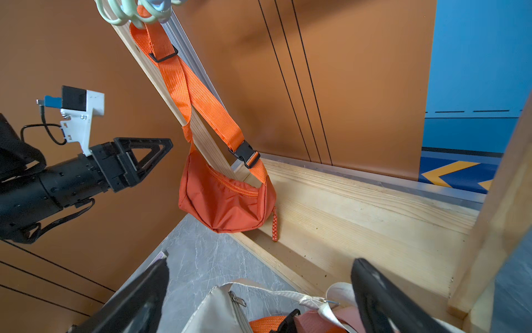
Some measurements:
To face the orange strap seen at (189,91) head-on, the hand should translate 13.6 centimetres to the left and 4.2 centimetres up.
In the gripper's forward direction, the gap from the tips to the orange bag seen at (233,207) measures 29.8 centimetres.
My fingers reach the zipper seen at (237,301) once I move 2.9 centimetres to the left, 15.5 centimetres down and 7.0 centimetres forward.
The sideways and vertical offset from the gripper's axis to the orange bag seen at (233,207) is 6.8 centimetres to the left and 20.5 centimetres down.
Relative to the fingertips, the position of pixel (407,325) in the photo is lower.
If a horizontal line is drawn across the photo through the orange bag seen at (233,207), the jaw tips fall below it.
